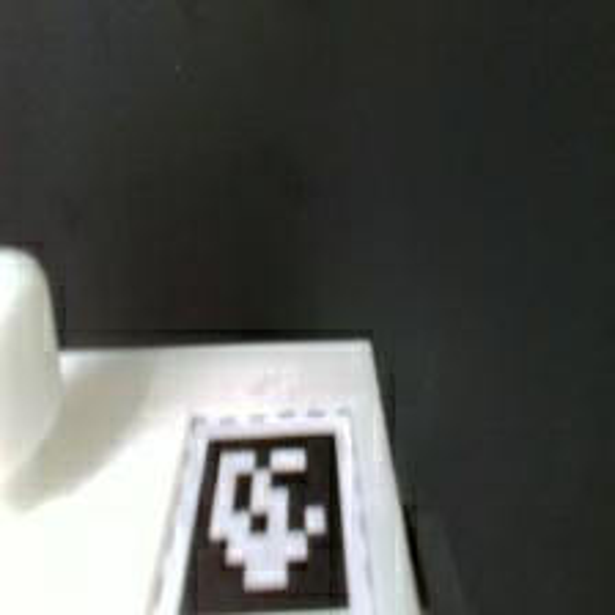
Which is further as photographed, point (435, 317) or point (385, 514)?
point (435, 317)

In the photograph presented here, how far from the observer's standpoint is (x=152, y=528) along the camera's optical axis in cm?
7.1

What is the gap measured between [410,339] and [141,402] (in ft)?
0.292

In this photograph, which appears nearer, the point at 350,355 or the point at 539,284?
the point at 350,355

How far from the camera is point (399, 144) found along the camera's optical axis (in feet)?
0.425

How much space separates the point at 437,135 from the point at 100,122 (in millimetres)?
98

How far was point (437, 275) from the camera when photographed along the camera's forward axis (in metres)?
0.140

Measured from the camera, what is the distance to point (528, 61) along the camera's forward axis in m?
0.126

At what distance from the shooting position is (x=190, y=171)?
0.129 m

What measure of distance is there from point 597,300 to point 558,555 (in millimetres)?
62

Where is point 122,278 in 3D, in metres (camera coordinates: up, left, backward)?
(0.004, 0.059, -0.136)

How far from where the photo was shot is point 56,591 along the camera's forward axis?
0.215 feet

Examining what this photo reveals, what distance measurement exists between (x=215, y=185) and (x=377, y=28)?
0.175ft

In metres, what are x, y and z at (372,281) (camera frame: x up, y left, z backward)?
(0.004, -0.019, -0.140)

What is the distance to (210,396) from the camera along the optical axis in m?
0.088

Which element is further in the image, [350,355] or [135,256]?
[135,256]

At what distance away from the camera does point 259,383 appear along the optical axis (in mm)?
90

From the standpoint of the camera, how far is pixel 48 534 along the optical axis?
7.0 centimetres

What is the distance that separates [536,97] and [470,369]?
5.2 centimetres

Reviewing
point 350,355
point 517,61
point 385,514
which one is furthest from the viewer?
point 517,61

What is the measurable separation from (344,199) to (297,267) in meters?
0.019

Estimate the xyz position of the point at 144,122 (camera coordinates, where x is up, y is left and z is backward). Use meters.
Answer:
(0.029, 0.048, -0.125)

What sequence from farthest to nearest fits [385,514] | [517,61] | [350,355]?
[517,61] → [350,355] → [385,514]
